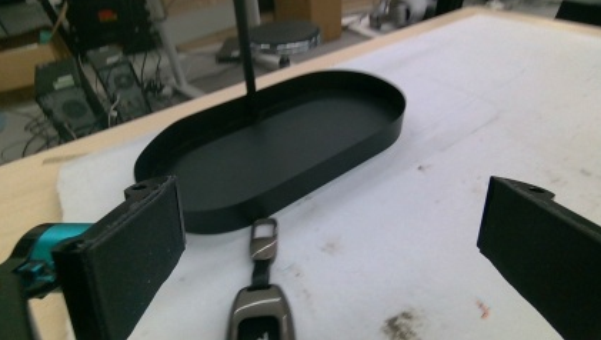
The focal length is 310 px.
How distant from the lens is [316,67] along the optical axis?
53.5 centimetres

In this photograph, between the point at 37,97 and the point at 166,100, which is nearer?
the point at 37,97

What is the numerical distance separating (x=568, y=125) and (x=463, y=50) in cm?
22.8

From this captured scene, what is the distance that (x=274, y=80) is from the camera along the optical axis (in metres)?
0.510

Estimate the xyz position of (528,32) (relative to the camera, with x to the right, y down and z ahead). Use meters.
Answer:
(0.418, -0.252, 0.562)

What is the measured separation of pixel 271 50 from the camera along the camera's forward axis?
1176mm

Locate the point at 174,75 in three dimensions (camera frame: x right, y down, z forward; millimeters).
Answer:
(-709, -537, 1744)

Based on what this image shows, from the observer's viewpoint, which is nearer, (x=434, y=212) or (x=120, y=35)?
(x=434, y=212)

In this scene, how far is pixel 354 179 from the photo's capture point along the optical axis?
29.8 centimetres

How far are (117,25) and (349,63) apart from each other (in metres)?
2.279

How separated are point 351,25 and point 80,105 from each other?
1962mm

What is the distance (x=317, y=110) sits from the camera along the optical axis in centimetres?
39.3

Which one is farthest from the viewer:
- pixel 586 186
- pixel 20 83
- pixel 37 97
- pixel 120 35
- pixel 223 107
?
pixel 120 35

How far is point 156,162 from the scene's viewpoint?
317 millimetres

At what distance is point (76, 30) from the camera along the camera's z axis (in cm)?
203.6

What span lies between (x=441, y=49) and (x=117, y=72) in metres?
1.435

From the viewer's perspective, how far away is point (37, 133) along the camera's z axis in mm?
1671
